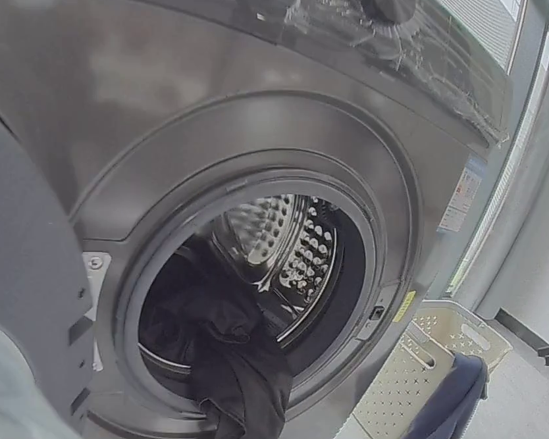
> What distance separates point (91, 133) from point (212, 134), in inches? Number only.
3.6
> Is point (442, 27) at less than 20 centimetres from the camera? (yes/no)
no
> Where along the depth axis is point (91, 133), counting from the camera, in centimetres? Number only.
20.8
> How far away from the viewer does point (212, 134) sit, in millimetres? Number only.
261
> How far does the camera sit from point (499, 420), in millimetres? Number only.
1119
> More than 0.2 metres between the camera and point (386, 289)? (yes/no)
yes
